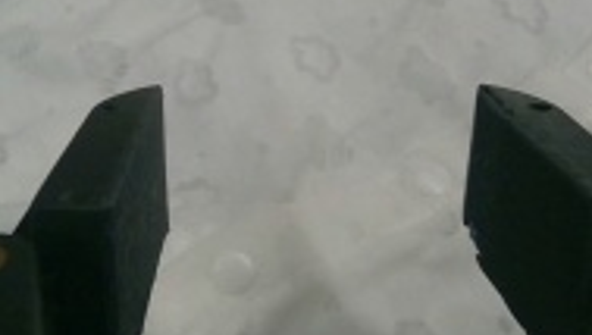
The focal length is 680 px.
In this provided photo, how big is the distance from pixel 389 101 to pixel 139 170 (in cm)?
11.7

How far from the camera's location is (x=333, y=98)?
194mm

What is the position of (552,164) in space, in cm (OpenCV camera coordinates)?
(3.0, -0.1, 8.2)

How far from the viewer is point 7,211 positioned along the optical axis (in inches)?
7.14

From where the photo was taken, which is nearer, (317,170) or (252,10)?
(317,170)

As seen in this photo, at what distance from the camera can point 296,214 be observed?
0.548ft

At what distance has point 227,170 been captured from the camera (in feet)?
0.586

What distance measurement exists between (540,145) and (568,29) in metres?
0.132

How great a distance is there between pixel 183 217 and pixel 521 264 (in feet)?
0.337

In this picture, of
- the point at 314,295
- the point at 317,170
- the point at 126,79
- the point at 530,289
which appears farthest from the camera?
the point at 126,79

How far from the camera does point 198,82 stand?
0.195 metres

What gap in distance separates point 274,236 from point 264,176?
0.074 feet

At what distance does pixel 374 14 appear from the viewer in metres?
0.209

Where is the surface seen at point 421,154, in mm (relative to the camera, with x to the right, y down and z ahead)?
(33, -4, 182)

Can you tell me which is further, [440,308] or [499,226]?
[440,308]

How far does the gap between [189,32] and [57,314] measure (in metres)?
0.146

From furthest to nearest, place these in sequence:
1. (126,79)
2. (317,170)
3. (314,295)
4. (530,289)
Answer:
(126,79) > (317,170) > (314,295) > (530,289)

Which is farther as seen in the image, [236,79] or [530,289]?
[236,79]

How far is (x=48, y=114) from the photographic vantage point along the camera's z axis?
19.8cm

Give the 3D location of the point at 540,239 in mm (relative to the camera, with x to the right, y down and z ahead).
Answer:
(29, 8, 85)

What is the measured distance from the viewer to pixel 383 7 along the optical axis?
21.0 centimetres

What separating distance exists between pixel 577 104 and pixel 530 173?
109 millimetres

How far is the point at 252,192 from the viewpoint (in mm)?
174
